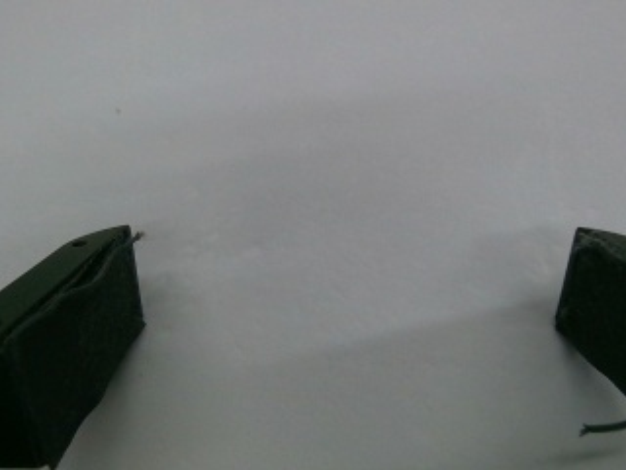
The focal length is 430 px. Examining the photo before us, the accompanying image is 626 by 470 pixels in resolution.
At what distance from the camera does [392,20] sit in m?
0.169

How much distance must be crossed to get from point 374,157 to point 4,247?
0.124 m

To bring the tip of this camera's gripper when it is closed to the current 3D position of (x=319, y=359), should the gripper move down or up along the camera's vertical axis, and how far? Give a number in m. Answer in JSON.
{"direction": "down", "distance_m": 0.027}

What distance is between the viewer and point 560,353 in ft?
0.318

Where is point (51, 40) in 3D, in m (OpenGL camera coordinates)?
(-0.106, 0.079, -0.169)

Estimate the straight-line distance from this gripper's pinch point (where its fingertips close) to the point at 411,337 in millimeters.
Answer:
31

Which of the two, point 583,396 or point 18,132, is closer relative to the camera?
point 583,396

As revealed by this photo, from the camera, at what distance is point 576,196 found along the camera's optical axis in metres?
0.138

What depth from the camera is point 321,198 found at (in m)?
0.139

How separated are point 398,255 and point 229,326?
55 mm

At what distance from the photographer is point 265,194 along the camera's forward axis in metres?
0.140

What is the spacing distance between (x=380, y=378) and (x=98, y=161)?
11.7cm

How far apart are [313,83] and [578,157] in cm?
9.5

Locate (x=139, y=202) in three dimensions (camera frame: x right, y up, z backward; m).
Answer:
(-0.057, 0.011, -0.140)

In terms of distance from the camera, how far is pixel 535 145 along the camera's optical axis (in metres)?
0.145

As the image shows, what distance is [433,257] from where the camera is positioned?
0.429ft

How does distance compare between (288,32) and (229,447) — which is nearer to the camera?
(229,447)

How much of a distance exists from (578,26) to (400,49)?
0.071 meters

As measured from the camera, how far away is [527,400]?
4.53 inches

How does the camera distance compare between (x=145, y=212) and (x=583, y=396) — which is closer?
(x=583, y=396)

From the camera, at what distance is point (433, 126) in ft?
0.489

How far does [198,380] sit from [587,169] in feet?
0.460

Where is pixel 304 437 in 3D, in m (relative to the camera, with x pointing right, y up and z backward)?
(-0.002, -0.054, -0.112)

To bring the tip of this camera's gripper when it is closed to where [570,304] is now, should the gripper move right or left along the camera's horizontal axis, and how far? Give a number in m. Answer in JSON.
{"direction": "right", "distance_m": 0.048}

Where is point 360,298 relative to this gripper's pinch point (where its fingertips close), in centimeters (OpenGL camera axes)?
(0.7, -1.1, -1.3)
